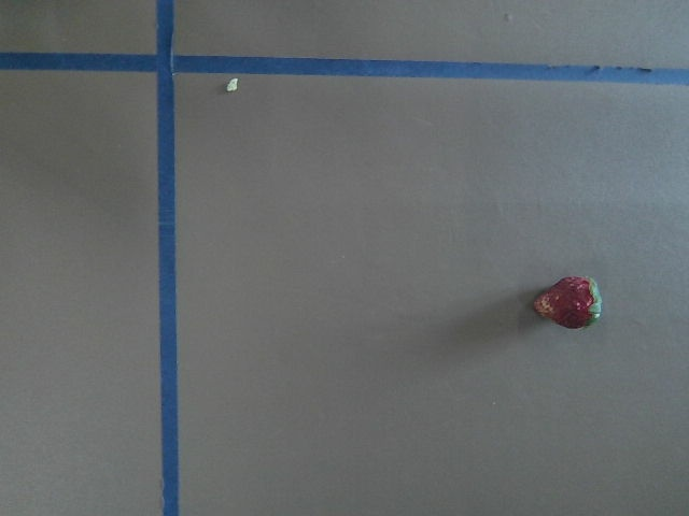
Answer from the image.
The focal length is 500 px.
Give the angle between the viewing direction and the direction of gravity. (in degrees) 6
